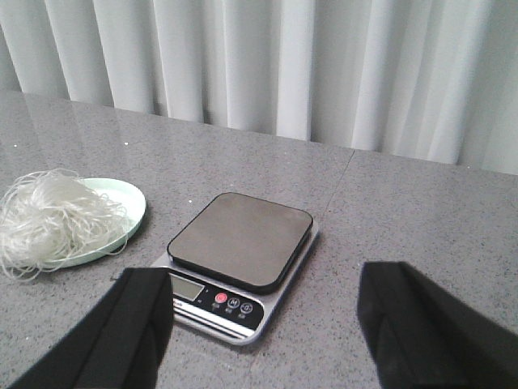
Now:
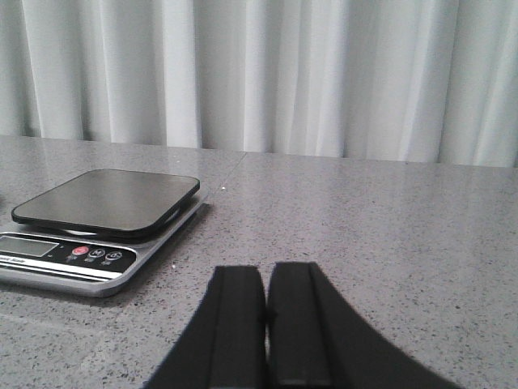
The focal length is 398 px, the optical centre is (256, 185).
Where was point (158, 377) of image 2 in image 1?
on the gripper
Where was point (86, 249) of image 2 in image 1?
[225, 296]
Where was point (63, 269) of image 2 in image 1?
[210, 319]
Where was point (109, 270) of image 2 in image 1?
[244, 325]
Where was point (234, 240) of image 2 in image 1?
[341, 286]
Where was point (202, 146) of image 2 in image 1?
[311, 137]
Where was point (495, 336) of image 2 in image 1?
out of view
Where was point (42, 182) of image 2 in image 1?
[177, 186]
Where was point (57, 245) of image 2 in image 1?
[203, 288]
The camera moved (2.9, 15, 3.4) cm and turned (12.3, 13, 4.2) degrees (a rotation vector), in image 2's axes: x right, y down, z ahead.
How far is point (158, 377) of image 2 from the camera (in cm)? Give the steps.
Match in image 1: it moves with the camera, so can't triangulate
Depth by eye ≈ 6.6 cm
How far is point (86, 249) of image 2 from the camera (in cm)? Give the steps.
Match in image 1: (225, 296)
Lens distortion: small
With the camera's turn undone = (225, 296) rotated by (-12.3, -13, -4.2) degrees = (136, 410)
Parallax in y = 410 - 249 = 161 px
Pixels from centre = 410 - 185 = 225 px
Depth = (focal length * move down - pixels from centre * move ahead) / parallax = (398 * 15 - 225 * 3.4) / 161 = (5970 - 765) / 161 = 5205 / 161 = 32.3 cm
